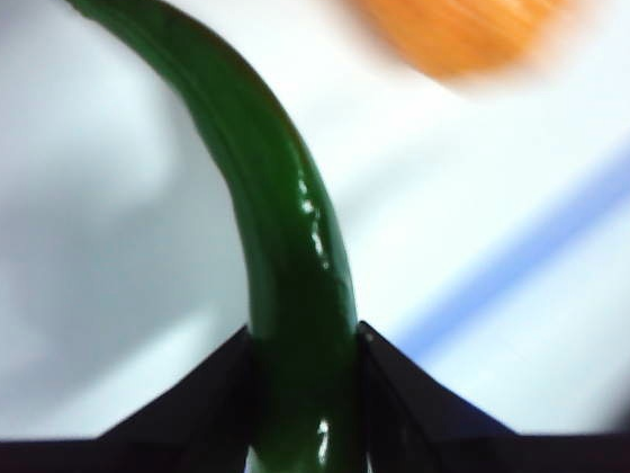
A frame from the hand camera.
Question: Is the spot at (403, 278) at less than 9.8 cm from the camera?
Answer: No.

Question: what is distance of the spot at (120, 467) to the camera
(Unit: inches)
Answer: 2.8 in.

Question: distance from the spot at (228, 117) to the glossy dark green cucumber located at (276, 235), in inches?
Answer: 1.1 in.

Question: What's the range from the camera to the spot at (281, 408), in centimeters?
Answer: 10.0 cm.

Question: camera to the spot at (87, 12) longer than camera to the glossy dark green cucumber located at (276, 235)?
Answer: Yes.

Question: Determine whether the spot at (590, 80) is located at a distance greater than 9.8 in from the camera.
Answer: No.

